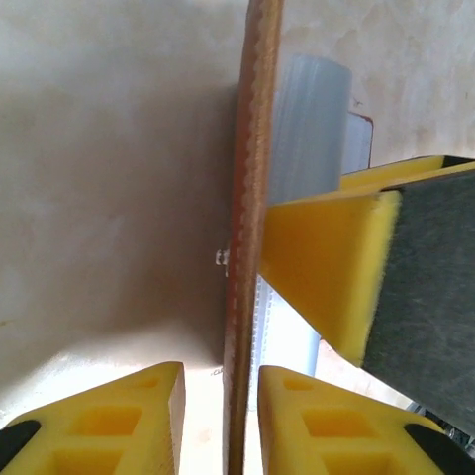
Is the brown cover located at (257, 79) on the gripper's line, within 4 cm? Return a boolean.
False
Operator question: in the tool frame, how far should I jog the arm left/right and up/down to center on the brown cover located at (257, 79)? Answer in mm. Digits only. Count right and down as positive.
[7, -67]
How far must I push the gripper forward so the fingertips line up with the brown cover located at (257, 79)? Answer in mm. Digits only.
11
